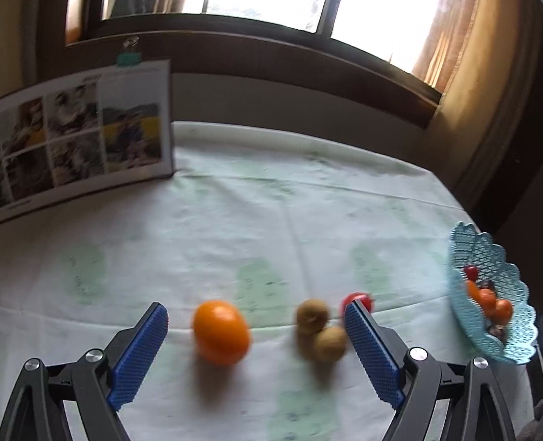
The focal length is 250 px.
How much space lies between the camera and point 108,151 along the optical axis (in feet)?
0.715

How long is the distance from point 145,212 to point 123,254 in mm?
55

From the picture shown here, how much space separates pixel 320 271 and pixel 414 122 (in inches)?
31.26

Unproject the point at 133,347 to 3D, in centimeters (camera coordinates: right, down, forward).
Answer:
(-4.9, 4.5, 7.0)

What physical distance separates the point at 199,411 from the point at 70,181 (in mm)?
256

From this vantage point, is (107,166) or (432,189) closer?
(107,166)

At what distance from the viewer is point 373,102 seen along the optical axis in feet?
2.159

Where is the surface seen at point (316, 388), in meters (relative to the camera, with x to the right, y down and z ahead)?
(0.034, 0.118, 0.143)

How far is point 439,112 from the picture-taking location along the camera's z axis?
0.671 m

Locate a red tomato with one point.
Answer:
(357,301)

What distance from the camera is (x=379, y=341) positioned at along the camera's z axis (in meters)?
0.078

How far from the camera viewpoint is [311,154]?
1.264 ft

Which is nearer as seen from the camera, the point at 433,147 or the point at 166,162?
the point at 166,162

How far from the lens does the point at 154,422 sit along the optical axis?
3.93 inches

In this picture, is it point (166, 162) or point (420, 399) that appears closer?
point (420, 399)

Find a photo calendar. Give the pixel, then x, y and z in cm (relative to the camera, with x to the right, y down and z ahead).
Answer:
(62, 140), at (-21.6, -8.9, 18.0)

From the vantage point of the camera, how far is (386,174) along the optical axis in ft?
1.397

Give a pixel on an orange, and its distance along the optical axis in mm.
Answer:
[221, 331], 132 mm

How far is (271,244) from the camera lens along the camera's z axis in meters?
0.233

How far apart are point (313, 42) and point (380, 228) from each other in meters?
0.620
